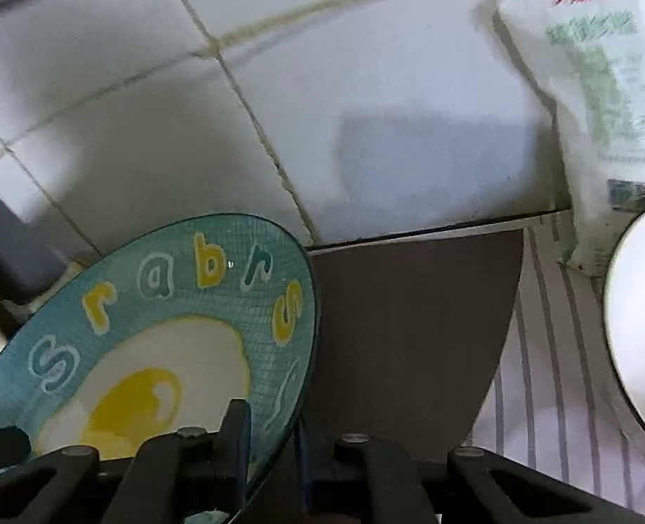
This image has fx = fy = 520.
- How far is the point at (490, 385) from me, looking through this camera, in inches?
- 7.8 inches
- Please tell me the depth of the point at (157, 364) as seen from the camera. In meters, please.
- 0.205 meters
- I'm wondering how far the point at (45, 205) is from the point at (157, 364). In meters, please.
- 0.148 meters
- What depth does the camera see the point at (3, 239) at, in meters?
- 0.311 meters
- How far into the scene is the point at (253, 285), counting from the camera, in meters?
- 0.204 meters
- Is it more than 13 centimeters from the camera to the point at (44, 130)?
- yes
